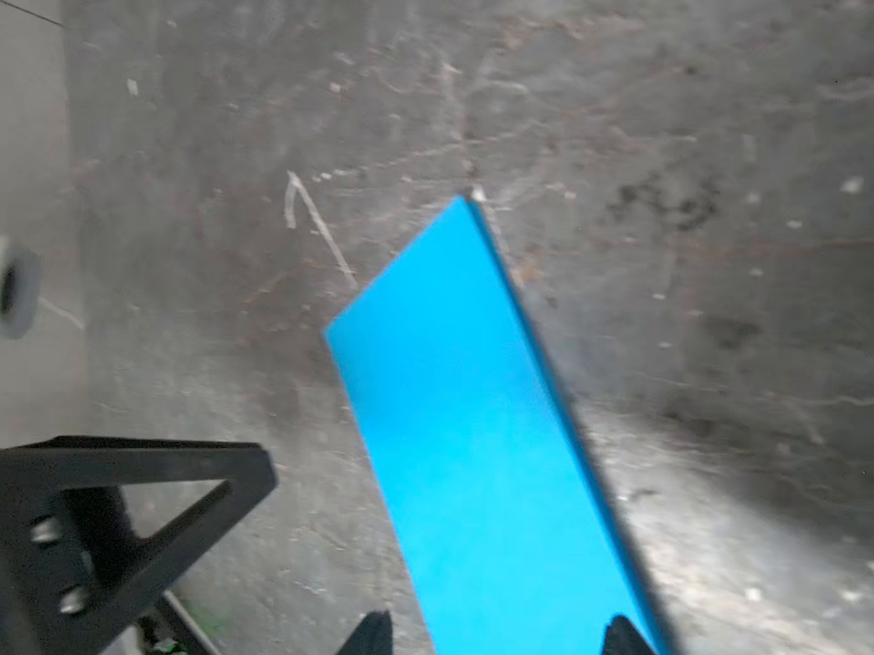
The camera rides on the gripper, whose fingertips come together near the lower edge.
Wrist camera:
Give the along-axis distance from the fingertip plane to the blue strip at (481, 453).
That'd be 7.6 centimetres.

